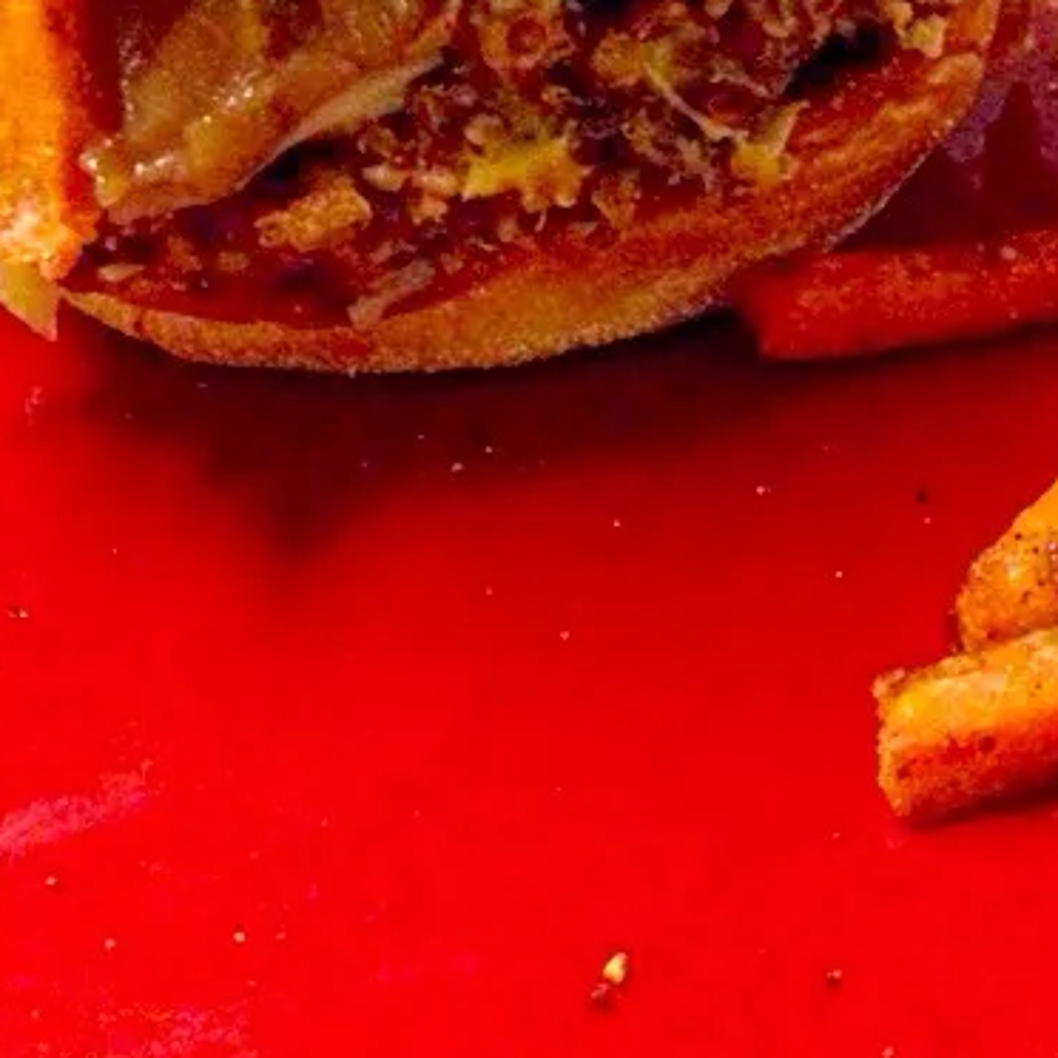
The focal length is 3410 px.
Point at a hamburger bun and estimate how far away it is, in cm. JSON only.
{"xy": [629, 257], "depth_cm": 30.4}
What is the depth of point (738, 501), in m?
0.296
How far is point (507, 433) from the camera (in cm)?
30.4
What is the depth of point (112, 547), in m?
0.291
